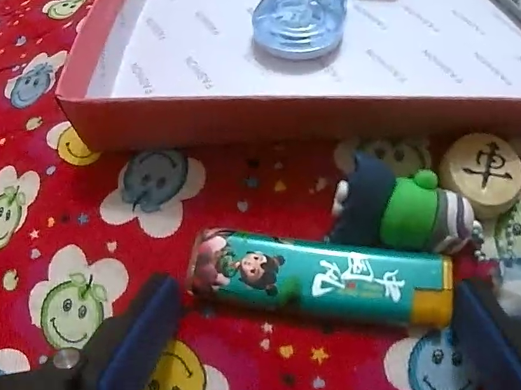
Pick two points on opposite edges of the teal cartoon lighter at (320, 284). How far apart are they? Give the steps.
Real size ≈ 2.1 cm
Edges: (317, 316), (325, 244)
Apparent size = √((325 − 317)² + (316 − 244)²) = 72 px
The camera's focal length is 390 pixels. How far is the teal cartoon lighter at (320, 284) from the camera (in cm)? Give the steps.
Depth = focal length × real size / apparent size = 390 × 2.1 / 72 = 11.4 cm
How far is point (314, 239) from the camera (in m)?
0.126
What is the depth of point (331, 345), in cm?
10.8
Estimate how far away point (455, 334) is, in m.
0.109
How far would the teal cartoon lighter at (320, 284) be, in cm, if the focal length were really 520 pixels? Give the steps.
Depth = focal length × real size / apparent size = 520 × 2.1 / 72 = 15.2 cm
